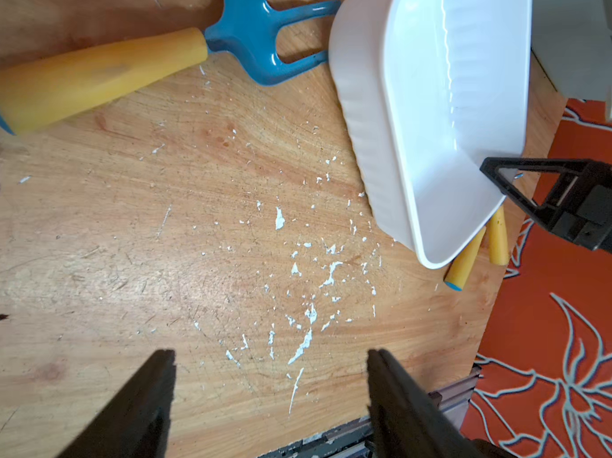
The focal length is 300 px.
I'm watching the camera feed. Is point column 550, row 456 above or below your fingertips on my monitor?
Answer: Below.
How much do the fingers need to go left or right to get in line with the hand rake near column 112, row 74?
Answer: 7.4 centimetres to the left.
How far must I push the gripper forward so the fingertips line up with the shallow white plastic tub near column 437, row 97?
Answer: 27.5 centimetres.
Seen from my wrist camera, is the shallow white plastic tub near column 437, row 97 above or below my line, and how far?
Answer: 2.8 centimetres up.
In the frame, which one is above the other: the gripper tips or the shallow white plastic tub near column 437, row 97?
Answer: The shallow white plastic tub near column 437, row 97.
